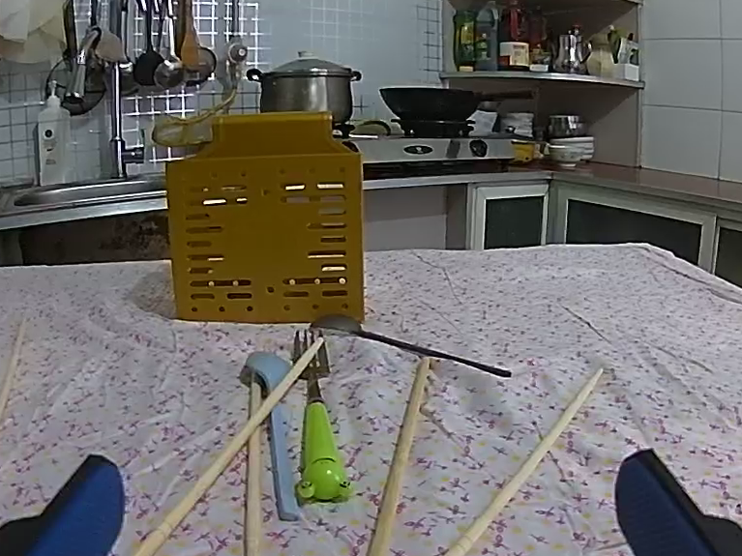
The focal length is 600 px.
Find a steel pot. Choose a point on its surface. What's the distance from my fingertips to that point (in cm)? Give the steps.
Where the fingertips would meet: pixel (371, 444), depth ≈ 12.9 cm
Steel pot: pixel (308, 84), depth ≈ 146.1 cm
Ahead = object depth − fingertip depth = 146.1 − 12.9 = 133.2 cm
Right of the fingertips ≈ -15.0 cm
Down from the fingertips ≈ -53.4 cm
Straight-line distance = √(ahead² + right² + down²) = √(133.2² + (-15.0)² + (-53.4)²) = 144.3 cm
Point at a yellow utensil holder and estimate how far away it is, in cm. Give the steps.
Location: (265, 211)
Edges: (169, 219), (362, 217)
Span in the image = √((362 − 169)² + (219 − 217)²) = 193 px
Real span ≈ 15.2 cm
Depth = focal length × real span ÷ span in the image = 600 × 15.2 ÷ 193 = 47.3 cm
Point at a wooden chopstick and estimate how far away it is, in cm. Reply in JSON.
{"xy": [163, 530], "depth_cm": 21.8}
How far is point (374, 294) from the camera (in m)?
0.537
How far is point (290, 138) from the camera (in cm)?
51.3
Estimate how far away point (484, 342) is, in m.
0.423
